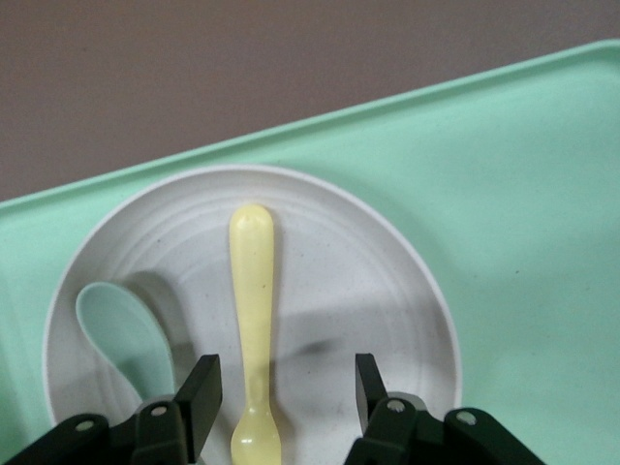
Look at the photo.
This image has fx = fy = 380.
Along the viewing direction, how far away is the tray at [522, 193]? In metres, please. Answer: 0.180 m
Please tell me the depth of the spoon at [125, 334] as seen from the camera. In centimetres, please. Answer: 18.9 cm
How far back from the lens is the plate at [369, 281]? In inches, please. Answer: 7.4 in
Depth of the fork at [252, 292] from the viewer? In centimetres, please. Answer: 18.5 cm
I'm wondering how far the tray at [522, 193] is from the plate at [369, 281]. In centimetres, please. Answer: 8.6 cm
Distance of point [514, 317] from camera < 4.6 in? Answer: No
